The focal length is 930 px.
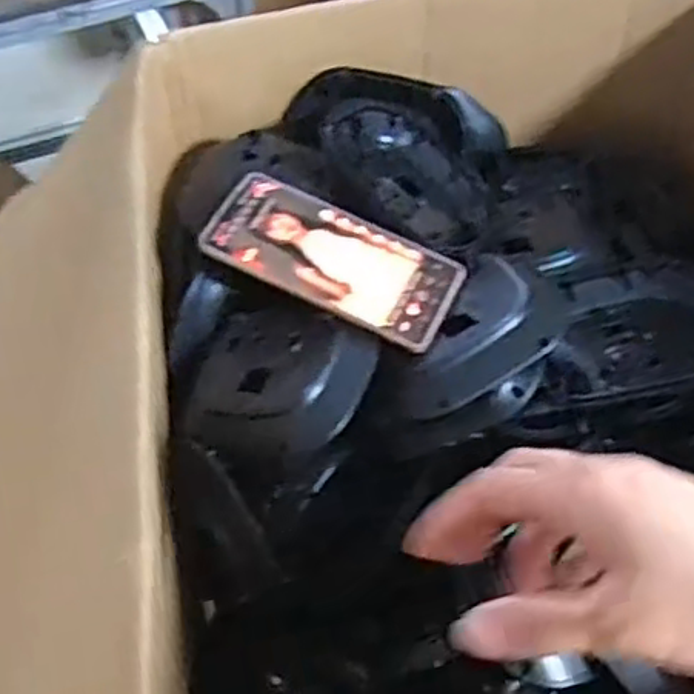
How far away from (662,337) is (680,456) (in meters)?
0.08

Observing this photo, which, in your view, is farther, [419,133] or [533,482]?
[419,133]

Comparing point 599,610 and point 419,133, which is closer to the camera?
point 599,610

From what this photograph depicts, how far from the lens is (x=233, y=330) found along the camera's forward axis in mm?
647

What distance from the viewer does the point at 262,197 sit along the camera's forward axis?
632 millimetres

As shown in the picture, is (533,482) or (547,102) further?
(547,102)

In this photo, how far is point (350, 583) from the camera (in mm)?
634

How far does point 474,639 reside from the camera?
34.2 cm

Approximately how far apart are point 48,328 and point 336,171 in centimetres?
22.1

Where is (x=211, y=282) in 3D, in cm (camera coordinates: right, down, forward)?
(-9.5, -4.5, 65.1)

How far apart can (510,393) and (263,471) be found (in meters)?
0.18

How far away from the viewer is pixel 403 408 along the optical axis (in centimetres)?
59.2

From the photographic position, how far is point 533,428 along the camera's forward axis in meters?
0.64

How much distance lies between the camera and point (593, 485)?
32.9cm

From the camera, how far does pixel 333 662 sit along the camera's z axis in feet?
2.06

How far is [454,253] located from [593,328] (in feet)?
0.35

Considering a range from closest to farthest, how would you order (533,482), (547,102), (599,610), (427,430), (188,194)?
(599,610)
(533,482)
(427,430)
(188,194)
(547,102)

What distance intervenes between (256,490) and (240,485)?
0.036ft

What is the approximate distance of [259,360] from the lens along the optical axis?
61.9cm

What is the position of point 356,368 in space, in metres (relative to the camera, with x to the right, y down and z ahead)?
(0.006, 0.014, 0.593)

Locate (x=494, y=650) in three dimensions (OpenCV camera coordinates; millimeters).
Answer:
(54, 110, 337)

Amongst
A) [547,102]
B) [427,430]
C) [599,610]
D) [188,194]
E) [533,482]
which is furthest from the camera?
[547,102]

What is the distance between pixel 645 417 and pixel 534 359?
3.45 inches
